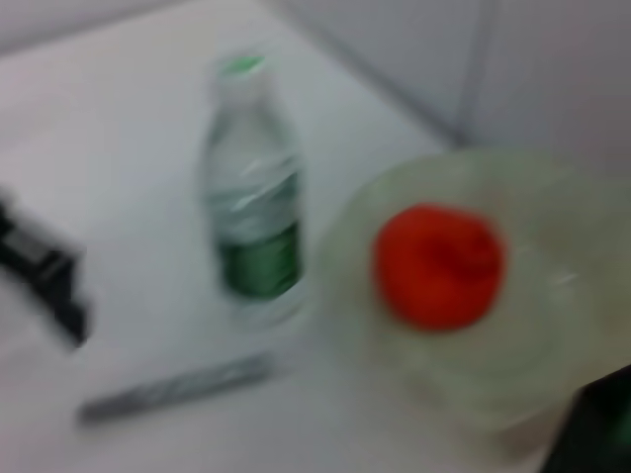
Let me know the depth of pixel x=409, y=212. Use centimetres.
39.3 cm.
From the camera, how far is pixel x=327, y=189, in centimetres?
49.9 cm.
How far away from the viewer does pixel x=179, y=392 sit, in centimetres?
36.8 cm.
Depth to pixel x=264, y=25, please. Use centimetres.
69.3 cm.
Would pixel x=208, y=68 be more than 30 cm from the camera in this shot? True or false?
True.
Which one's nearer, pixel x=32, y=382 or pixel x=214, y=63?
Pixel x=32, y=382.
